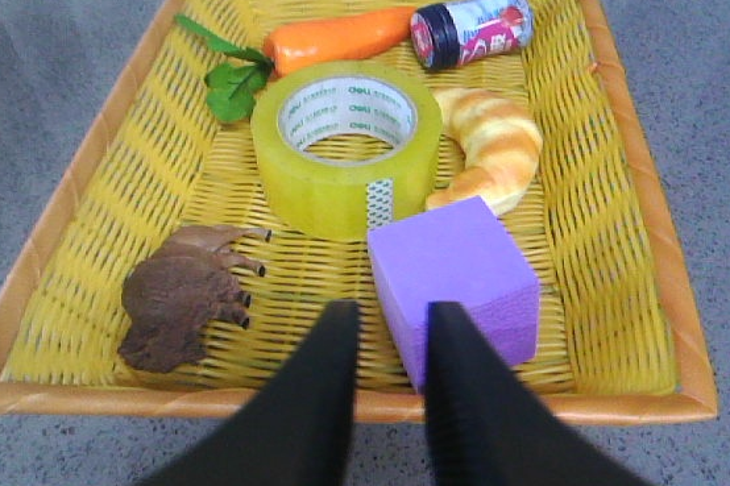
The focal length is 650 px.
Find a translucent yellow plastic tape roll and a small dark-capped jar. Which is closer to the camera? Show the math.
Translucent yellow plastic tape roll: at (327, 198), depth ~ 34.2 cm
Small dark-capped jar: at (453, 33), depth ~ 44.8 cm
Compare the depths: 34.2 < 44.8
Closer to the camera: translucent yellow plastic tape roll
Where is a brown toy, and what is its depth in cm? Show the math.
Position in the image: (181, 289)
Edges: (123, 292), (248, 304)
Size in the image = sqrt((248 - 123)**2 + (304 - 292)**2) = 126 px
Real size ~ 5.8 cm
Depth = focal length * real size / size in the image = 650 * 5.8 / 126 = 29.9 cm
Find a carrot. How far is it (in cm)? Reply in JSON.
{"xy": [298, 45], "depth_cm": 43.8}
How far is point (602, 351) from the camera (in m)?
0.29
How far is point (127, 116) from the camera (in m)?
0.35
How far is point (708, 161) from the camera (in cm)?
42.4
